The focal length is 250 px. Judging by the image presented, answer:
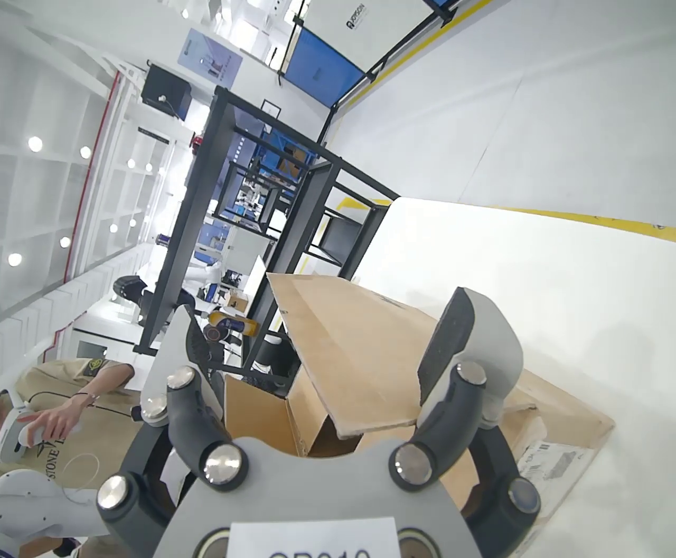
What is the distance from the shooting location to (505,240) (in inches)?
14.15

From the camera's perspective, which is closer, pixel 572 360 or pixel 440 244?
pixel 572 360

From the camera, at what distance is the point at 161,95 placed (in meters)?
3.106

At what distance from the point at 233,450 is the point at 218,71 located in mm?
4239

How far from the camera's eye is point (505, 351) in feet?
0.249

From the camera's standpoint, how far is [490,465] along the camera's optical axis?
72mm

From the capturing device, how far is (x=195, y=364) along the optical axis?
87 millimetres

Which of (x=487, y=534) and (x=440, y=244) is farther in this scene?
(x=440, y=244)

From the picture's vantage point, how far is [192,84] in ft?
10.353

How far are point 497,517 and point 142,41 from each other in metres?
4.722

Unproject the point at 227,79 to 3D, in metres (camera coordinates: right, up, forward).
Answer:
(-1.359, 2.565, 3.064)

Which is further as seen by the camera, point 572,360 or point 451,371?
point 572,360

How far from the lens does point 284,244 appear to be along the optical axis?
985 mm

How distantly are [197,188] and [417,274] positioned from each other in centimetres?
60.7

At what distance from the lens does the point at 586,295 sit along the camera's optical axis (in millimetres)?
254

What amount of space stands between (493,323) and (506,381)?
0.057ft

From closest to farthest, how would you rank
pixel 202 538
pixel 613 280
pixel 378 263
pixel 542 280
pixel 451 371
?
pixel 202 538
pixel 451 371
pixel 613 280
pixel 542 280
pixel 378 263

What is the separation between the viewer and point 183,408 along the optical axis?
2.71 inches

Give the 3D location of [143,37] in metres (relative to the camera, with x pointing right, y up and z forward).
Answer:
(-2.342, 2.995, 2.757)

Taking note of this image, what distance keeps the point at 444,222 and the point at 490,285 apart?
0.168 m

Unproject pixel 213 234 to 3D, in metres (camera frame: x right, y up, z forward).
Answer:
(-1.872, 0.708, 3.902)

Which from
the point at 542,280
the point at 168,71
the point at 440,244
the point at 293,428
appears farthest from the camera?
the point at 168,71

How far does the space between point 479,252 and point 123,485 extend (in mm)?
442
